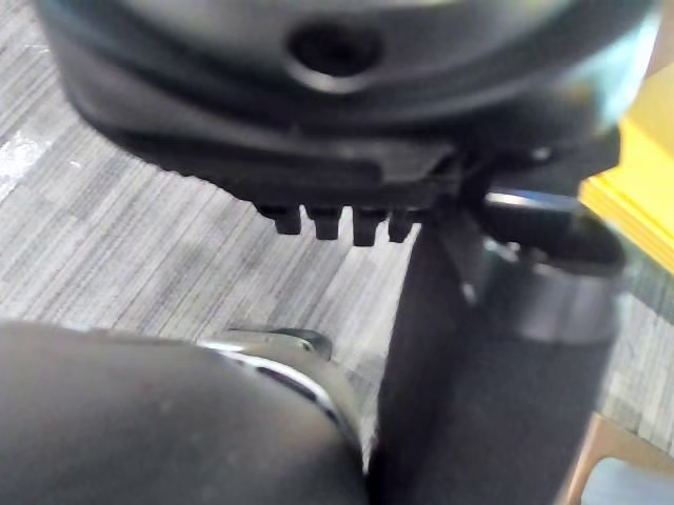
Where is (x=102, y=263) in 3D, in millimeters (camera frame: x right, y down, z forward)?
(-421, -10, 526)

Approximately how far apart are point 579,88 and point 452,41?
20mm

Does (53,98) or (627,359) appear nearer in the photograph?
(53,98)

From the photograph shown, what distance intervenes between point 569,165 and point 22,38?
2.904 ft

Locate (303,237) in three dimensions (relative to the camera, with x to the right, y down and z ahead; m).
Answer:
(-0.091, -0.061, 0.593)

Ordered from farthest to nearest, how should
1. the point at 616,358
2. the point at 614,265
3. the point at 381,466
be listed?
the point at 616,358 → the point at 381,466 → the point at 614,265

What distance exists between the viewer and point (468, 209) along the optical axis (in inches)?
2.15

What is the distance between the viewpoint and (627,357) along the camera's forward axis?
734 millimetres

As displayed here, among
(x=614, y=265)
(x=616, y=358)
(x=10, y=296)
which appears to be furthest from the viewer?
(x=616, y=358)

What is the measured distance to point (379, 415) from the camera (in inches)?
2.82

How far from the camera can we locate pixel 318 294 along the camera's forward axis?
592 millimetres

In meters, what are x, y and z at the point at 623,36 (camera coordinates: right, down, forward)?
(0.036, -0.031, 0.040)

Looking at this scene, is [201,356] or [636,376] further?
[636,376]

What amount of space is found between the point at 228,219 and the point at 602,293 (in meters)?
0.59

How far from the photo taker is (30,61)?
1.738ft

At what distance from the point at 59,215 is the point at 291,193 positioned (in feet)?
2.17

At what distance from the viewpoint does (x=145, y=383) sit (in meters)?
0.06

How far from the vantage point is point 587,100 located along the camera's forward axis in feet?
0.15

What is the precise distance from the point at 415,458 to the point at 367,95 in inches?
2.44

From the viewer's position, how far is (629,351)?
2.417 ft

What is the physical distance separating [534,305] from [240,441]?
54 mm

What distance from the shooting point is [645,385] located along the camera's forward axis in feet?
2.44

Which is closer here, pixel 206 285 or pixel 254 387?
pixel 254 387
